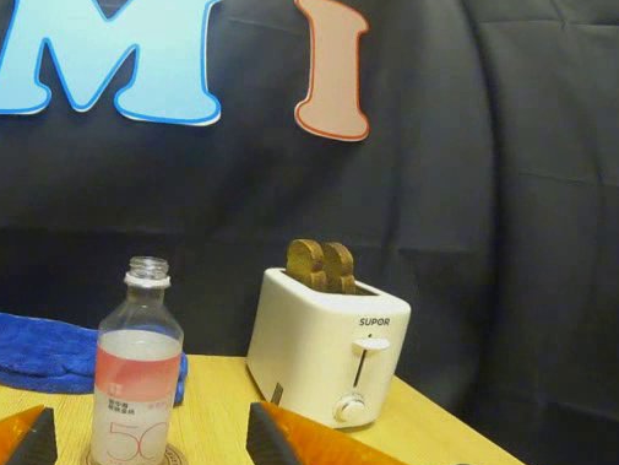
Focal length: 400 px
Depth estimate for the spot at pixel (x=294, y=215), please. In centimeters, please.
60.8 centimeters
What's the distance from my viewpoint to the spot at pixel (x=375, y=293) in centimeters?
43.8 centimeters
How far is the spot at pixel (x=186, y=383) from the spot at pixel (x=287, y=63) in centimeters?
56.3 centimeters
